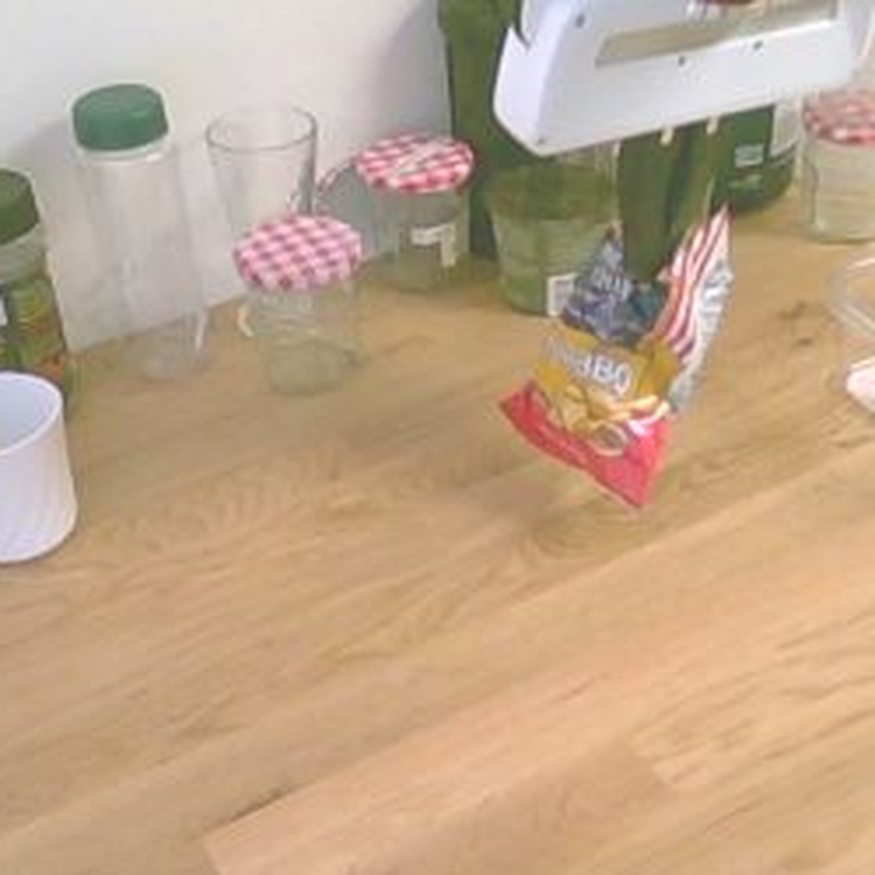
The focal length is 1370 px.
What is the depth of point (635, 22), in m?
0.594
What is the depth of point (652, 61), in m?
0.613
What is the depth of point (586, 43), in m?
0.588
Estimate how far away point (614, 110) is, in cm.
61.9
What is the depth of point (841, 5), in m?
0.649
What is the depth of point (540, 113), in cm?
60.0
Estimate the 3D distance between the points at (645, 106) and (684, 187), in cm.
6.9
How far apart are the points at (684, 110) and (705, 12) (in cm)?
5.2
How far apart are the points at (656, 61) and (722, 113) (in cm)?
6.7
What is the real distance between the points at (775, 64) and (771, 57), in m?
0.005
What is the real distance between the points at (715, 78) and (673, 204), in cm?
7.3
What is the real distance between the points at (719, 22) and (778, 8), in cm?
3.4
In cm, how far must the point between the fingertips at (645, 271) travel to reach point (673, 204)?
4.7
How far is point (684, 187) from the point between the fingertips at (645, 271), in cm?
5.7
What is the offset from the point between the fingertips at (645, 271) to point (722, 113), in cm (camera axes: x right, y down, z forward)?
2.6, -6.9, -6.2
